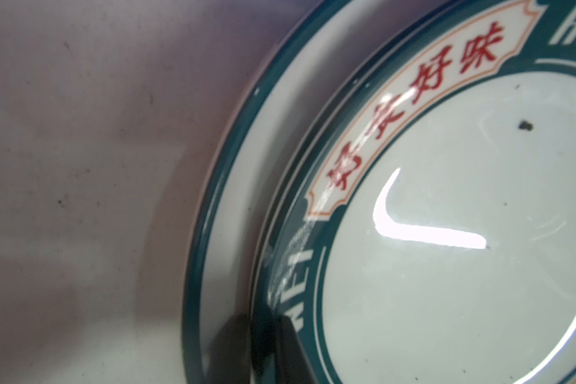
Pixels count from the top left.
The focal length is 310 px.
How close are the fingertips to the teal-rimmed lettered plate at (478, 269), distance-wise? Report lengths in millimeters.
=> Approximately 93 mm.
